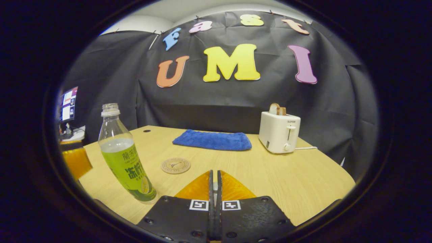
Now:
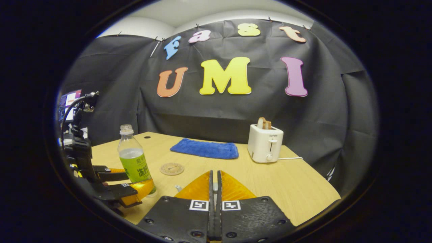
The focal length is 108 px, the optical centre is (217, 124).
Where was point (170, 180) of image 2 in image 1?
[173, 179]
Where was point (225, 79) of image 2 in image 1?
[231, 65]
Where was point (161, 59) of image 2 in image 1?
[161, 51]
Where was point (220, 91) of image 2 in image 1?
[227, 77]
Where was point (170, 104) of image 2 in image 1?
[171, 94]
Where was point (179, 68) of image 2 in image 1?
[180, 57]
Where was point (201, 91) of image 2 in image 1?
[205, 79]
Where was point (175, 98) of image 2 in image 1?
[177, 87]
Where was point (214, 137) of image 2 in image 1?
[220, 128]
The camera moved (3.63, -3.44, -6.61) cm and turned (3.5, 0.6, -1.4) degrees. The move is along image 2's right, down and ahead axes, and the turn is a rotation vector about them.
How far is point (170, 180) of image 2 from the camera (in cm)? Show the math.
In image 1: (173, 179)
Lens distortion: too large to triangulate
Depth: about 27.4 cm
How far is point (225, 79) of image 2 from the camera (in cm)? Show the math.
In image 1: (231, 65)
Lens distortion: too large to triangulate
Depth: about 67.0 cm
